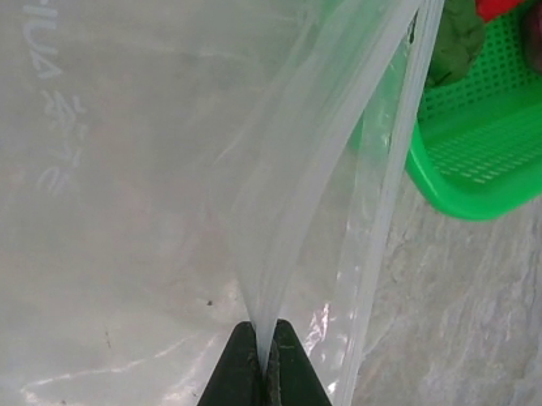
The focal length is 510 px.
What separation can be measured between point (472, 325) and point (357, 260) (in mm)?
141

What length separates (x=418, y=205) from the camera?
395mm

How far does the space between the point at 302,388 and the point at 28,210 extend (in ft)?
0.742

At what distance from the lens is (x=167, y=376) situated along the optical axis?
0.985ft

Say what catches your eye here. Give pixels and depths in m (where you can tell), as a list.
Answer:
- zip-top bag [37, 157]: 0.256 m
- green basket [506, 150]: 0.346 m
- zipper [406, 106]

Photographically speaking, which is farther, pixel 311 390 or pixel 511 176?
pixel 511 176

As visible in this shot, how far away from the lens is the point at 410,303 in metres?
0.397

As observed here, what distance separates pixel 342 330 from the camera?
362 mm

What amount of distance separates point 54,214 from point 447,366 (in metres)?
0.325

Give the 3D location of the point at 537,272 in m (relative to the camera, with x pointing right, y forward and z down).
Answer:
(0.244, 0.479, 0.063)

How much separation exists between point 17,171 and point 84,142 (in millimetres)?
36

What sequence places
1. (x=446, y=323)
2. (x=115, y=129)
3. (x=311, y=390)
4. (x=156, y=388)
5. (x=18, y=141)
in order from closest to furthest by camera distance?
(x=311, y=390)
(x=18, y=141)
(x=115, y=129)
(x=156, y=388)
(x=446, y=323)

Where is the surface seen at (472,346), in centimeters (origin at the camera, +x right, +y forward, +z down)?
(16.7, 43.7, 11.9)

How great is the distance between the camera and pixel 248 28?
0.312 meters

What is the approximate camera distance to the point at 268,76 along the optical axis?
1.053ft

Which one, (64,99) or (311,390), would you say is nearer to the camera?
(311,390)

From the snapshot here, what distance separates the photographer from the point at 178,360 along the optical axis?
0.303m

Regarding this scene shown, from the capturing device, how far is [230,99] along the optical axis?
0.309 m
